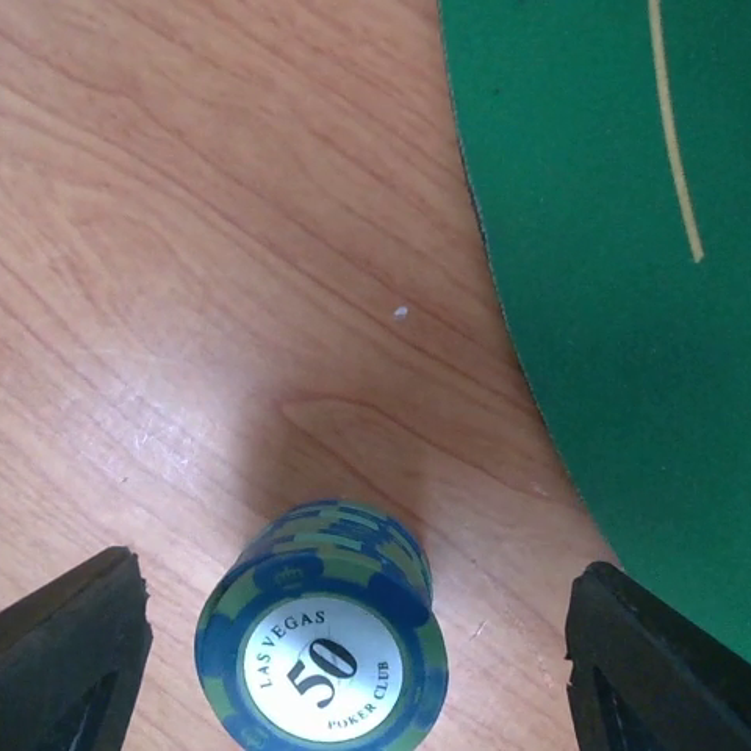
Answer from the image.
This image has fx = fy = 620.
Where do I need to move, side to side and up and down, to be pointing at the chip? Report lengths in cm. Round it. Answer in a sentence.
Centering the claw on the chip means moving it 1 cm to the left and 1 cm down.
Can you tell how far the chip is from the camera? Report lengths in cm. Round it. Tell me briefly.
The camera depth at the chip is 10 cm.
